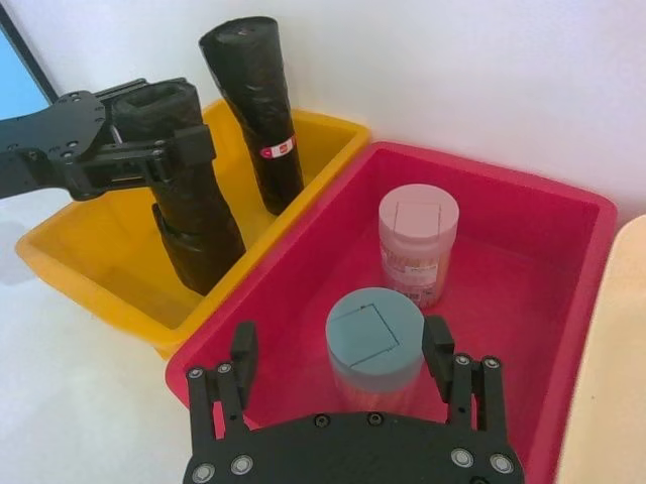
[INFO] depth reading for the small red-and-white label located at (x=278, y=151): 0.33 meters
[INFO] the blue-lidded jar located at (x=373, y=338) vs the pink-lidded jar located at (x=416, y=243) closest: the blue-lidded jar
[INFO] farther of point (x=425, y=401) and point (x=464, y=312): point (x=464, y=312)
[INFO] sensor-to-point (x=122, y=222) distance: 0.35 meters
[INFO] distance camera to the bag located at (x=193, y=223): 0.26 meters
